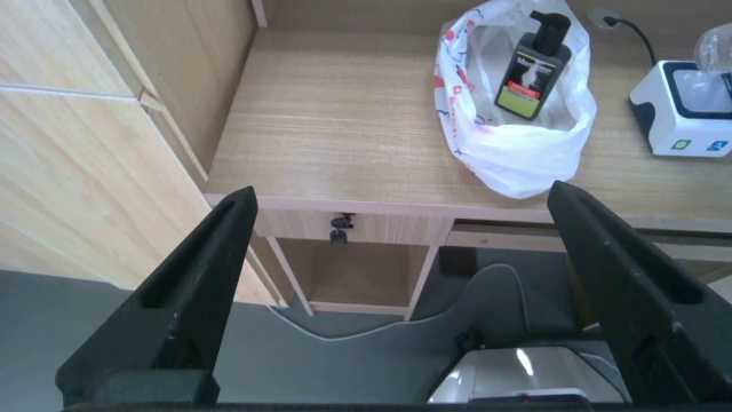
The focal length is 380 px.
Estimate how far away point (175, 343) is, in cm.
7.7
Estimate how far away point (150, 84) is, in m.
0.39
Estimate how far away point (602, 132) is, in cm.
52.2
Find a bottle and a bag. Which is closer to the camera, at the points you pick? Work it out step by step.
Bottle: at (540, 58), depth ~ 45.1 cm
Bag: at (519, 153), depth ~ 40.7 cm
Depths: 40.7 < 45.1
Closer to the camera: bag
